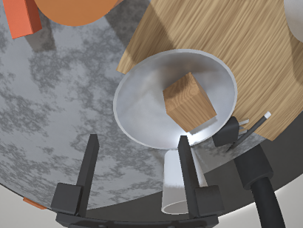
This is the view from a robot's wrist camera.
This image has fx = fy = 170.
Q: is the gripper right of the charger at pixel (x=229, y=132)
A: No.
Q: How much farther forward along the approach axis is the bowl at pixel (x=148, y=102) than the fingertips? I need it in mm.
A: That'd be 65 millimetres.
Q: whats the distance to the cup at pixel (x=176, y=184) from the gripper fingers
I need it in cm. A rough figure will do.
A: Estimated at 11 centimetres.
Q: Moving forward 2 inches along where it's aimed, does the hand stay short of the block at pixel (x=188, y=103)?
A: No.
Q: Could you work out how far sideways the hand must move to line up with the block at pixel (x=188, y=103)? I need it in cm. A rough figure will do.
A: It's 4 centimetres to the right.
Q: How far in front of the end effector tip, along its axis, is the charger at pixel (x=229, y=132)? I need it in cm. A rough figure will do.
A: Still 5 centimetres.
